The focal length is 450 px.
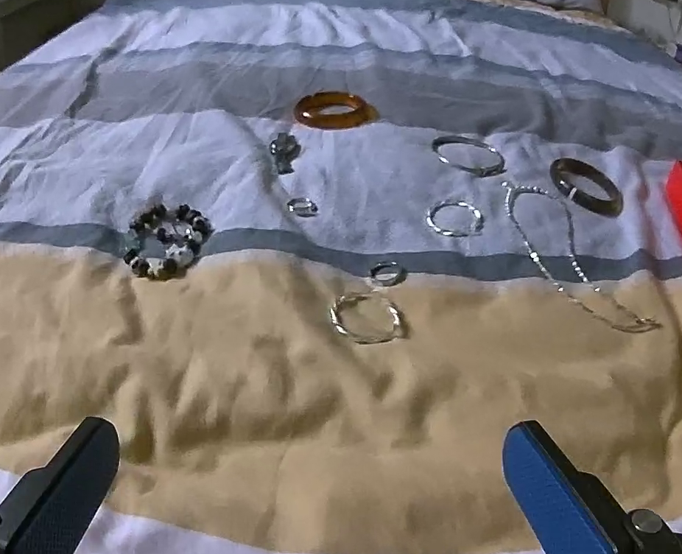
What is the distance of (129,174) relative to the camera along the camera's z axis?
0.34 m

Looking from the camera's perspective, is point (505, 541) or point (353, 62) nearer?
point (505, 541)

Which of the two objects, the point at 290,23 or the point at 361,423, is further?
the point at 290,23

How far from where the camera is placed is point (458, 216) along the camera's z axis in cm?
32.6

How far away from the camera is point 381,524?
0.17 m

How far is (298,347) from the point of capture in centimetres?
23.2

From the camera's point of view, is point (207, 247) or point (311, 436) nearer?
point (311, 436)

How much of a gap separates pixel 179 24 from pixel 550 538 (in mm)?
897

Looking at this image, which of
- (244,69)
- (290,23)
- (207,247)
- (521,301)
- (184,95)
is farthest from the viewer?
(290,23)

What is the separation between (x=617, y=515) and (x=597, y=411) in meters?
0.16

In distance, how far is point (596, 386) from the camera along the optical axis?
21.1cm

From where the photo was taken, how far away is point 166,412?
204 millimetres

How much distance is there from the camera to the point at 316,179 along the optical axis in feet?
1.15

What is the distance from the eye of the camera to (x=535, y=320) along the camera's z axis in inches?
10.02

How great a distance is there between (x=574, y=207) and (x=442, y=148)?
0.428 ft

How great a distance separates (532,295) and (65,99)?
560 millimetres

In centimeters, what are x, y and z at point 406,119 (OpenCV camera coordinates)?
(6.7, -15.8, 43.5)

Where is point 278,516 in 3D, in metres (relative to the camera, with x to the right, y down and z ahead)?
(-0.025, 0.102, 0.174)

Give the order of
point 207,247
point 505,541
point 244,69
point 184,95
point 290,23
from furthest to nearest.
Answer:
point 290,23 > point 244,69 > point 184,95 > point 207,247 > point 505,541

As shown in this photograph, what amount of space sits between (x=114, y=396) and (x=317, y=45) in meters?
0.58

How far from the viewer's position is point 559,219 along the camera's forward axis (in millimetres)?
331

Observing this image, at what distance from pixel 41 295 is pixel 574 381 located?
32.3 cm

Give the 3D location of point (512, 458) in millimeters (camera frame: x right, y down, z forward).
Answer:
(44, 45, 102)
